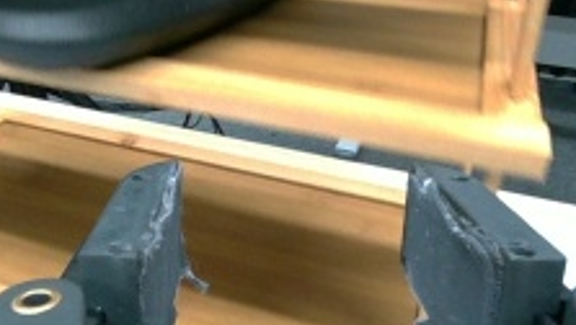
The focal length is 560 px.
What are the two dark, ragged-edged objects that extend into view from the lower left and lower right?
They are the fingers of a gripper.
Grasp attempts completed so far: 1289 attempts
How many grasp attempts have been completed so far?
A total of 1289 grasp attempts have been completed so far.
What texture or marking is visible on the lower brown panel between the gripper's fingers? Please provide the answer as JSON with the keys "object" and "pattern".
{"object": "lower brown panel", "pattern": "wood grain"}
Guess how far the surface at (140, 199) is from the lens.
8.4 cm, roughly.
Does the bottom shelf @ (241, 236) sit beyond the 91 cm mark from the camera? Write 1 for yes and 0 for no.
0
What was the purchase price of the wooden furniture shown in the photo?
The photo cannot tell the price.
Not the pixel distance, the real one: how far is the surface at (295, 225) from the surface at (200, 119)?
roughly 150.1 cm
